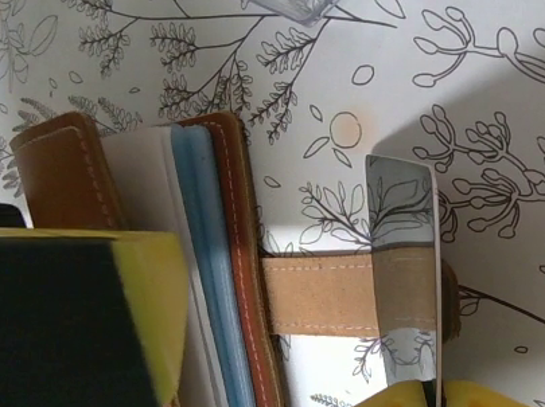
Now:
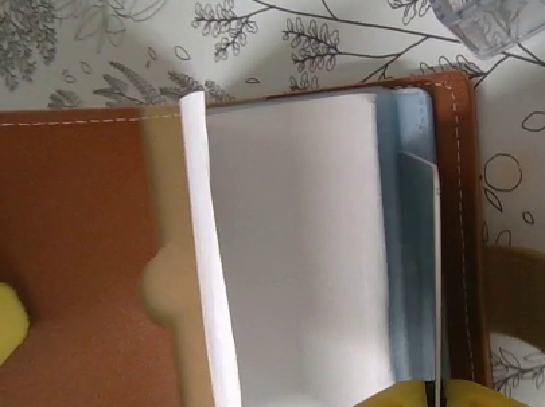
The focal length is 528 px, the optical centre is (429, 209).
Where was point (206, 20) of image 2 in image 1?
[89, 42]
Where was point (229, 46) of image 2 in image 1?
[111, 62]
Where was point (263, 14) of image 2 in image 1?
[132, 26]
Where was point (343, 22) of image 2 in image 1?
[195, 18]
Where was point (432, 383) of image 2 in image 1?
on the gripper
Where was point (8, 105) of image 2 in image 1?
out of view
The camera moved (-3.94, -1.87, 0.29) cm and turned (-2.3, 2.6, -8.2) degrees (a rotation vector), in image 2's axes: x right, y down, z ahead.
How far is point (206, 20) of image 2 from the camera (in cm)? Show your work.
Same point in image 1: (89, 42)
Lens distortion: small
With the camera's turn undone = (89, 42) rotated by (2.3, -2.6, 8.2) degrees = (79, -38)
Shift in x = 79 - 206 = -127 px
Pixels from centre = 79 - 429 = -350 px
Depth = (focal length * move right - pixels from centre * move ahead) / shift = (528 * (-3.94) - (-350) * 0.29) / (-127) = (-2080.32 - (-101.5)) / (-127) = -1978.82 / (-127) = 15.6 cm
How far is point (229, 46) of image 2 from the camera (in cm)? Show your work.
Same point in image 1: (111, 62)
Lens distortion: small
With the camera's turn undone = (111, 62) rotated by (2.3, -2.6, 8.2) degrees = (100, -13)
Shift in x = 100 - 229 = -129 px
Pixels from centre = 100 - 429 = -329 px
Depth = (focal length * move right - pixels from centre * move ahead) / shift = (528 * (-3.94) - (-329) * 0.29) / (-129) = (-2080.32 - (-95.41)) / (-129) = -1984.91 / (-129) = 15.4 cm
